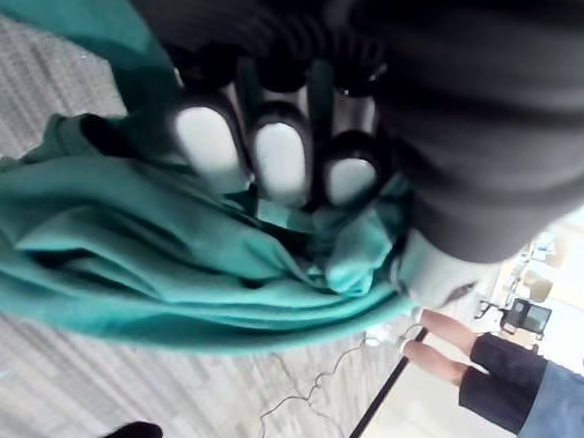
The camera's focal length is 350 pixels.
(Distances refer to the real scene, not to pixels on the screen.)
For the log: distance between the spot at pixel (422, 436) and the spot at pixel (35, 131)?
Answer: 100.5 inches
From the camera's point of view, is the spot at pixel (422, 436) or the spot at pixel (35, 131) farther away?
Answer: the spot at pixel (422, 436)
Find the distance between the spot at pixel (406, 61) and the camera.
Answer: 2.4 inches
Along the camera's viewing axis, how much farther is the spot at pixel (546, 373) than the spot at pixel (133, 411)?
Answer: 13.4 inches
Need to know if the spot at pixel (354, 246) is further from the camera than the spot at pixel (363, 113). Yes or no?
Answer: yes
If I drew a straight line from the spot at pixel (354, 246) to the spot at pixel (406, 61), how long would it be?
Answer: 2.7 inches
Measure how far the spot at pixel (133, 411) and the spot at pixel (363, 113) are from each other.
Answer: 40.2 inches
